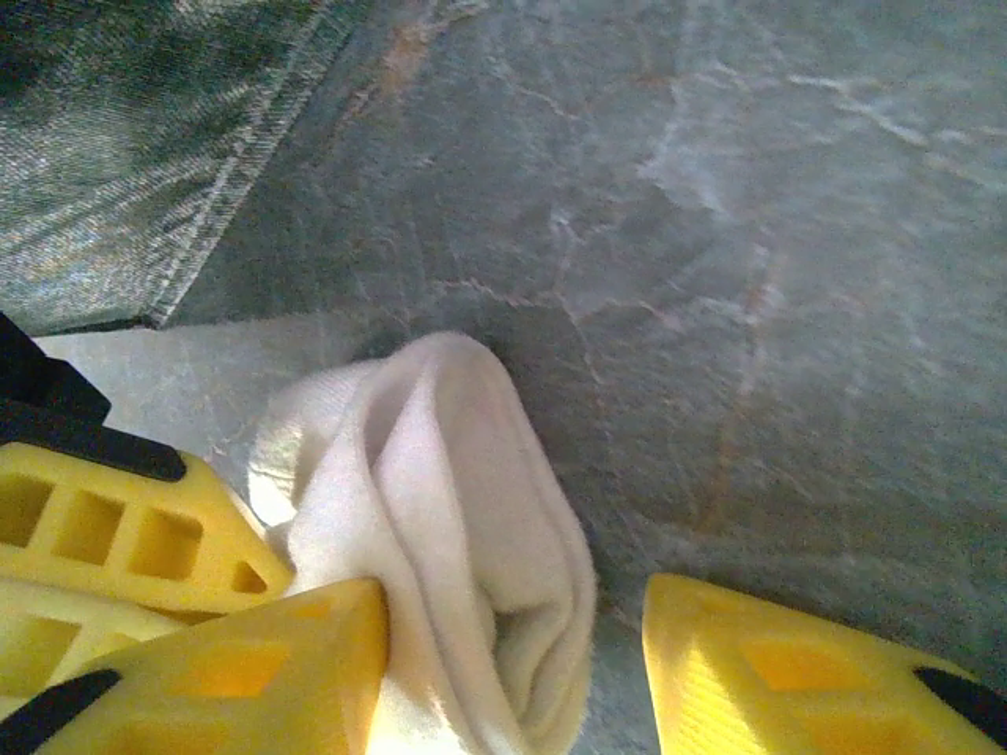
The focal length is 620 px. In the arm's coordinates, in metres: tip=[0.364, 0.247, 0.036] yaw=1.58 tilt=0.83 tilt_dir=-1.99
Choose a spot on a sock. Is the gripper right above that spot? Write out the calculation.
Sock: at (457, 504)
Where the gripper would land: (512, 603)
Error right in the image ≈ -0.005 m
Error up in the image ≈ 0.016 m
Image right, in the arm's axes = (cos(yaw), sin(yaw)) = (cos(1.58), sin(1.58)) = (-0.009, 1.000)
Image up, in the arm's axes = (-sin(yaw), cos(yaw)) = (-1.000, -0.009)
Move = error right * image right + error up * image up = -0.005 * (-0.009, 1.000) + 0.016 * (-1.000, -0.009) = (-0.016, -0.005) m
New position = tip + move = (0.364, 0.247) + (-0.016, -0.005) = (0.348, 0.242) m
Length of the move = sqrt((-0.016)^2 + (-0.005)^2) = 0.017 m
Lined up (within 0.02 m)? 0.017 < 0.02, so yes
